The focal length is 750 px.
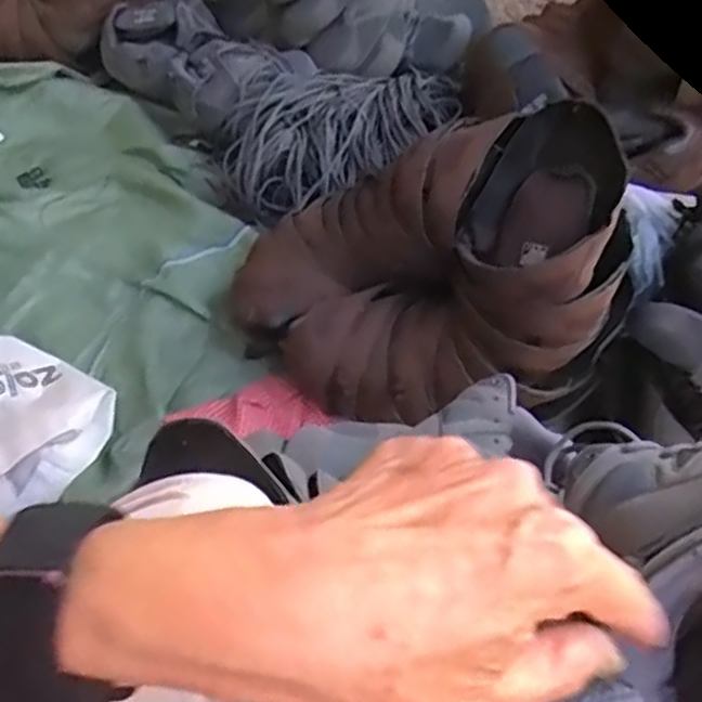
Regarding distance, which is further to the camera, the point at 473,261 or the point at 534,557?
the point at 473,261

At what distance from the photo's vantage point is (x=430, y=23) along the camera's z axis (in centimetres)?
117.8

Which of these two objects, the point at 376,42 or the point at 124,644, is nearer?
the point at 124,644

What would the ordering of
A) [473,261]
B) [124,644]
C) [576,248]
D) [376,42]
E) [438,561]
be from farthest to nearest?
[376,42] → [473,261] → [576,248] → [438,561] → [124,644]

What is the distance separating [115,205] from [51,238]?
12.4cm

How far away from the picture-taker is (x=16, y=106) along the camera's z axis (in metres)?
1.097

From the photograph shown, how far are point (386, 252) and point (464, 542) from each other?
642 mm

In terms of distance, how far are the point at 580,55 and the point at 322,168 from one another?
374 mm

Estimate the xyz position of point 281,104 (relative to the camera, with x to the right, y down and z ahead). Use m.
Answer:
(-0.097, -0.344, 1.045)

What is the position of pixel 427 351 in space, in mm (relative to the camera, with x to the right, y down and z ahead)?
(82, 1, 807)

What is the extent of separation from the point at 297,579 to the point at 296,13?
113.0 centimetres

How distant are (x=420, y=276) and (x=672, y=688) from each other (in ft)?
1.726

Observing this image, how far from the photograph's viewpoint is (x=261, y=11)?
4.235ft

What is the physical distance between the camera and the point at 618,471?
449mm

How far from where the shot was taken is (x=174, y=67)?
1.100 m

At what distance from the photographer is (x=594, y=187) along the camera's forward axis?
73.0cm

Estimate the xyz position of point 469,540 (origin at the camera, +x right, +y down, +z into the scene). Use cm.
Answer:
(3.3, 5.3, 20.9)

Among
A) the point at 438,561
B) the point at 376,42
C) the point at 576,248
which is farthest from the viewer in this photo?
the point at 376,42

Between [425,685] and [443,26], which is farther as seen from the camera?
[443,26]

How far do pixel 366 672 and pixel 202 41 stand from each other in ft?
3.588

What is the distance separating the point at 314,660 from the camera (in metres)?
0.184

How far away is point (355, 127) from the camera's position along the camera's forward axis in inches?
41.47

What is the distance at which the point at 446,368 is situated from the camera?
77.6cm
